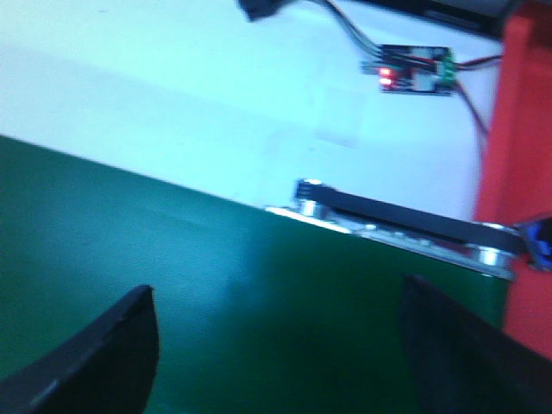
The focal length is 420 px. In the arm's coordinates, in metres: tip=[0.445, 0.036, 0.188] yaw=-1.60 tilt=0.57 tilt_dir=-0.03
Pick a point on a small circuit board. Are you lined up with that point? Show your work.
Small circuit board: pixel (409, 69)
Spot straight below the gripper: (284, 302)
Offset right in the image ≈ 0.091 m
Offset up in the image ≈ 0.154 m
Image right, in the arm's axes = (cos(yaw), sin(yaw)) = (cos(-1.60), sin(-1.60)) = (-0.029, -1.000)
Image up, in the arm's axes = (-sin(yaw), cos(yaw)) = (1.000, -0.029)
Move = offset right * image right + offset up * image up = 0.091 * (-0.029, -1.000) + 0.154 * (1.000, -0.029) = (0.151, -0.095) m
Goal = tip + move = (0.445, 0.036) + (0.151, -0.095) = (0.596, -0.059) m
Distance to move = sqrt(0.151^2 + (-0.095)^2) = 0.178 m
Lined up (within 0.02 m)? 0.178 >= 0.02, so no
